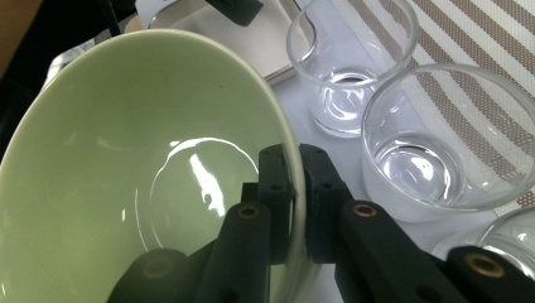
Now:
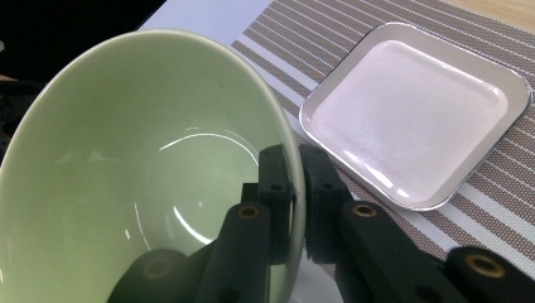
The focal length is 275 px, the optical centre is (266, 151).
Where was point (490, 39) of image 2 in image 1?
out of view
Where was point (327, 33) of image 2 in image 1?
out of view
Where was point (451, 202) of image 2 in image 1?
out of view
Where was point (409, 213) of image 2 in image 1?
out of view
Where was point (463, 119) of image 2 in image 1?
out of view
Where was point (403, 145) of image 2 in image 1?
out of view
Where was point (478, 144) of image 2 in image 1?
out of view
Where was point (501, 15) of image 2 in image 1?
out of view
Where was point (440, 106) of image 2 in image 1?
out of view
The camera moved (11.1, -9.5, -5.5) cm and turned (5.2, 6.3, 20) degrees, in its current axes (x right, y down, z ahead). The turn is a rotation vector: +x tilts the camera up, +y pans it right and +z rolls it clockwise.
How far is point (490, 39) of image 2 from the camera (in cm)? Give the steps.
Same point in image 1: out of view, so can't triangulate
Depth by eye: about 26.2 cm
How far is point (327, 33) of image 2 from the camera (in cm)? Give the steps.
Same point in image 1: out of view, so can't triangulate
Depth by eye: about 32.0 cm
